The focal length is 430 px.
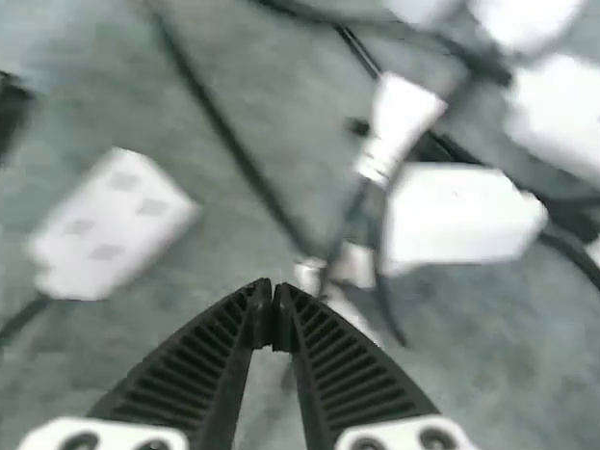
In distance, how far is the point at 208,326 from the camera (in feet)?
0.350

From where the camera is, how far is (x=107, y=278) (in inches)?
5.75

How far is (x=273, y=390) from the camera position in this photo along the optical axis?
6.73 inches

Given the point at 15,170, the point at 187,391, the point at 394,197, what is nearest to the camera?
the point at 187,391

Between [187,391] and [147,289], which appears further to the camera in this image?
[147,289]

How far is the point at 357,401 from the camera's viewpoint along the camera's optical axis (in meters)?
0.086

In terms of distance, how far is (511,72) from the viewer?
16.5cm

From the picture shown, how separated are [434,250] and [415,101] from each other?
0.173 ft

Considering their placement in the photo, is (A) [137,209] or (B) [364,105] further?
(B) [364,105]

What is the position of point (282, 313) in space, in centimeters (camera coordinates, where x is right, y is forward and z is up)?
(-0.5, 11.7, -2.4)

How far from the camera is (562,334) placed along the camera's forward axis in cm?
17.2

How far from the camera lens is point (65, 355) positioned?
16.9 cm

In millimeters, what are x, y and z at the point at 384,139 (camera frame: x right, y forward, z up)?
(30, 153, 30)

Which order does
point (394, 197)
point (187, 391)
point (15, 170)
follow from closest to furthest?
point (187, 391), point (394, 197), point (15, 170)

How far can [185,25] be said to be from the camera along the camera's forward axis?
165 mm

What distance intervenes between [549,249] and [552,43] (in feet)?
0.263

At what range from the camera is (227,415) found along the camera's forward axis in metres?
0.092

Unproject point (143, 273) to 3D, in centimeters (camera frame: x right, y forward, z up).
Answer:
(-6.0, 16.9, -1.9)

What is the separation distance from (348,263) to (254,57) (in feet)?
0.286

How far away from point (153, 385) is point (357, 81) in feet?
0.423

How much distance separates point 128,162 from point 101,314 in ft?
0.204

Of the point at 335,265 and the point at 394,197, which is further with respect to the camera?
the point at 335,265

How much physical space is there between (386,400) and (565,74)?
0.128 metres
